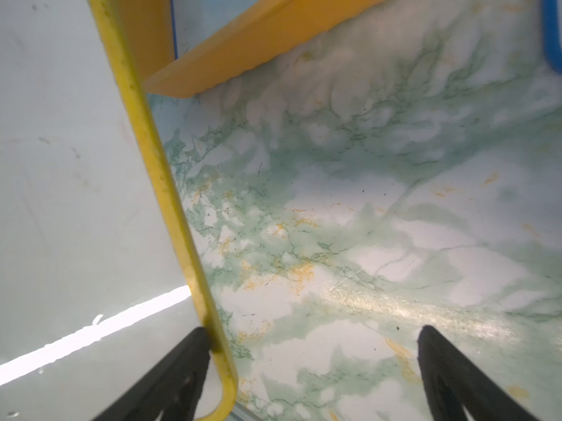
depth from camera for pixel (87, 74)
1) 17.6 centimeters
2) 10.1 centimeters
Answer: 2
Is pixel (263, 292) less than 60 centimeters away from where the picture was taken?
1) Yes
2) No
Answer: 1
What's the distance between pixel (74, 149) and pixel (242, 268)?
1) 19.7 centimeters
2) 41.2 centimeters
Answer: 1
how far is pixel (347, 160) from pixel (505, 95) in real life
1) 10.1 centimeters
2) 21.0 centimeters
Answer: 1
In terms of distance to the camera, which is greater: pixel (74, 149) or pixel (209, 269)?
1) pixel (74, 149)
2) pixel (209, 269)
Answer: 2
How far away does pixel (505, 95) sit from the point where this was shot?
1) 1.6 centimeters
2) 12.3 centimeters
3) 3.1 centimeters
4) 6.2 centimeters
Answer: 2
